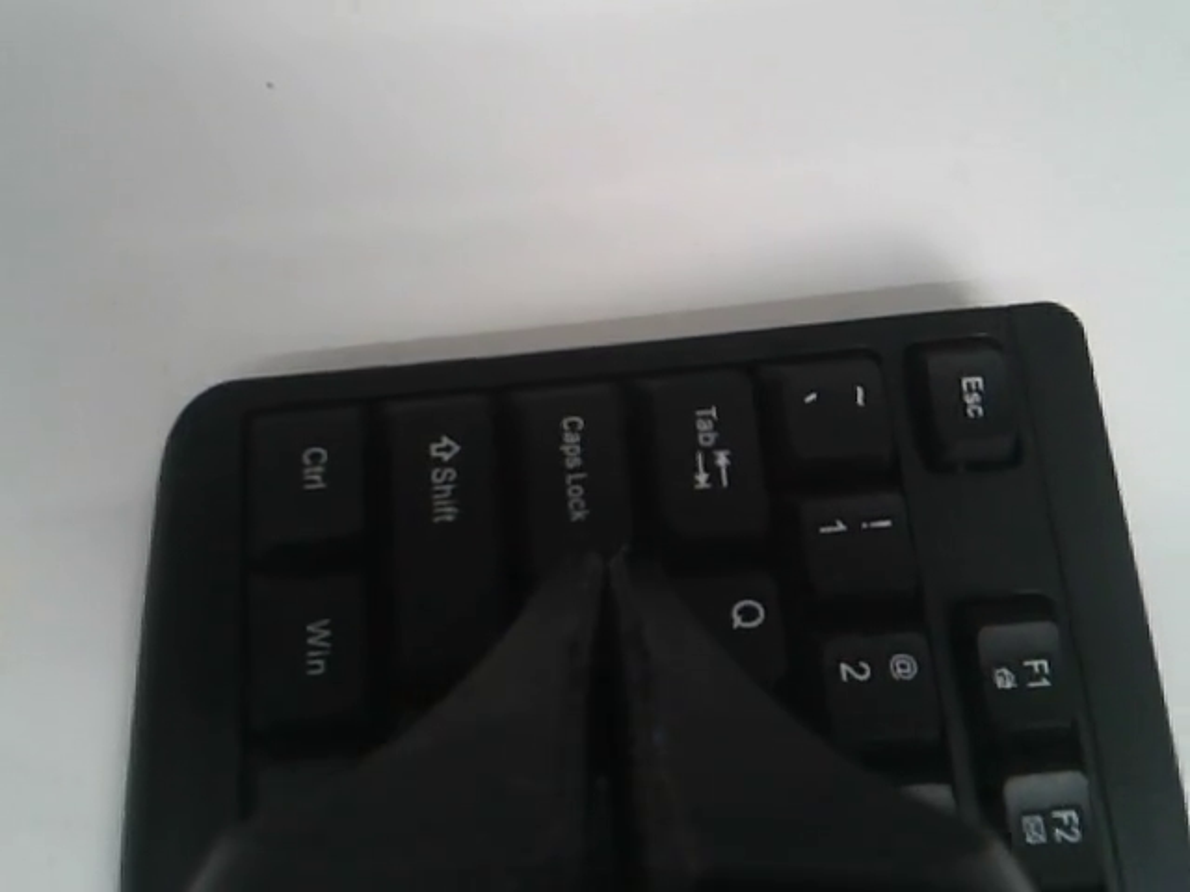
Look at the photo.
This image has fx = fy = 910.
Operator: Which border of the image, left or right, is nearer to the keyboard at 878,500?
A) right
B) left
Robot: A
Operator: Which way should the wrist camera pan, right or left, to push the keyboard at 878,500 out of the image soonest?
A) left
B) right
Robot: A
